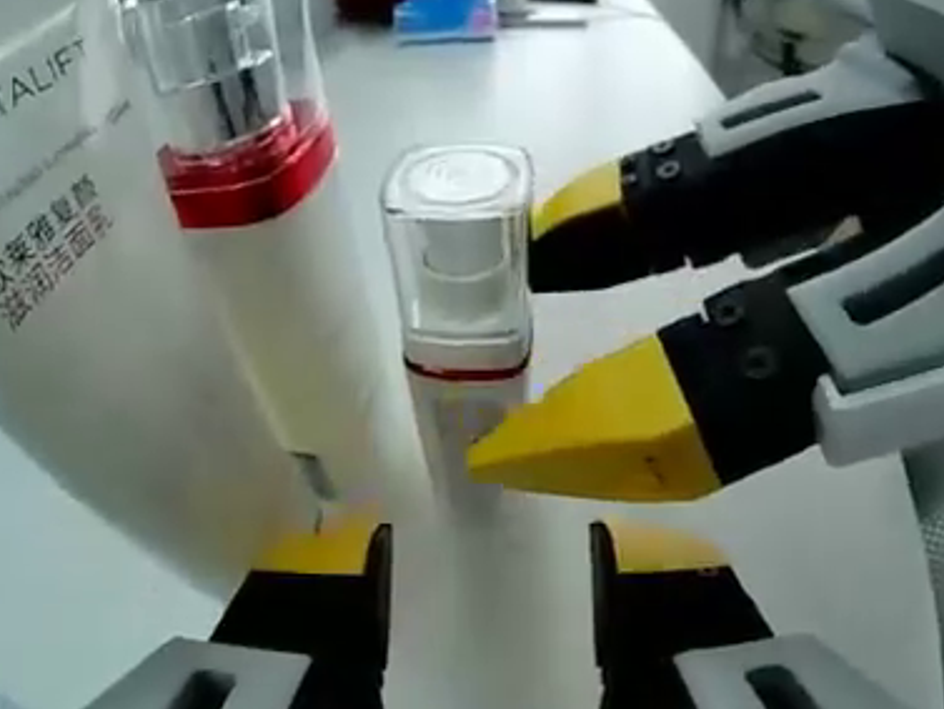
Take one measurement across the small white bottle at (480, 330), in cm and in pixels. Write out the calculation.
True size ≈ 2.6 cm
Opposite edges: (404, 330), (532, 330)
Size in the image = 532 - 404 = 128 px
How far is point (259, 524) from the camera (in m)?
0.102
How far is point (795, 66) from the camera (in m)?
1.550
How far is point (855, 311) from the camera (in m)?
0.069
